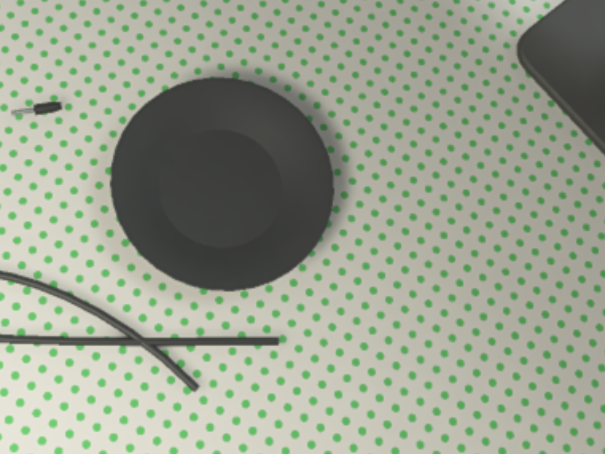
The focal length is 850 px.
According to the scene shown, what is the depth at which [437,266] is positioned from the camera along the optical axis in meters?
0.678

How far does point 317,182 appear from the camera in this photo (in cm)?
66.0

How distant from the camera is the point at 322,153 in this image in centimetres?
66.3

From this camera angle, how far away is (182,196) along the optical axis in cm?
64.8

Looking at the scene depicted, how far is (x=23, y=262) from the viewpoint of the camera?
24.15 inches

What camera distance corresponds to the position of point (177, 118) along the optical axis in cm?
65.6

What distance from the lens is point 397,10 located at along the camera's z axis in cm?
73.4
